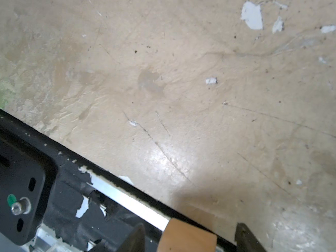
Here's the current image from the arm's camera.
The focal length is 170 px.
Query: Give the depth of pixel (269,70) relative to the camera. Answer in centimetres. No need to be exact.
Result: approx. 10 centimeters
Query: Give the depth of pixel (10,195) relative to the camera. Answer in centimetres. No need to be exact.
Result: approx. 16 centimeters
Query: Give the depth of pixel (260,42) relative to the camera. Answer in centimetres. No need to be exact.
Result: approx. 10 centimeters
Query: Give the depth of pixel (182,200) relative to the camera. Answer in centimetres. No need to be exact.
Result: approx. 12 centimeters
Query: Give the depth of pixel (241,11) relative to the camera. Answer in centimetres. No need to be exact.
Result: approx. 10 centimeters
